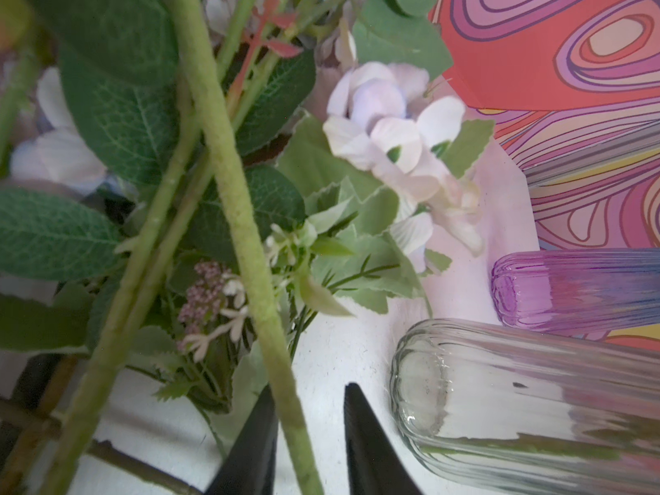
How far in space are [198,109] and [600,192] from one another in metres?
0.826

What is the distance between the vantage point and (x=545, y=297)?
0.351m

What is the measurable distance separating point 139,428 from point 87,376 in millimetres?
65

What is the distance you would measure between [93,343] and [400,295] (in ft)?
0.355

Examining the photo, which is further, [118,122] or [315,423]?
[315,423]

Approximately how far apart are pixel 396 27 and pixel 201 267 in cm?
10.6

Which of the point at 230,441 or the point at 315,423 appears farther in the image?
the point at 315,423

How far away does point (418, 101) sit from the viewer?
0.303 ft

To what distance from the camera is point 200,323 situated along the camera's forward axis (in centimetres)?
7.8

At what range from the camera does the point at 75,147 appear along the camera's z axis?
66mm

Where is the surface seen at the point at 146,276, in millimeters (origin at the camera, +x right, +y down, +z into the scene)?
(-48, 7, 69)

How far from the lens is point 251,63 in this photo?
3.32 inches

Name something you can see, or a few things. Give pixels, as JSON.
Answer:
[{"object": "single green stem", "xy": [229, 193]}]

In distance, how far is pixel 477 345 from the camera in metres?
0.190

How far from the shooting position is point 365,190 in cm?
8.2

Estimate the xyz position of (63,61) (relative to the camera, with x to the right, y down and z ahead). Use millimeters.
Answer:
(-58, -38, 56)

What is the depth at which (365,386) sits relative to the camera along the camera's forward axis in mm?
202
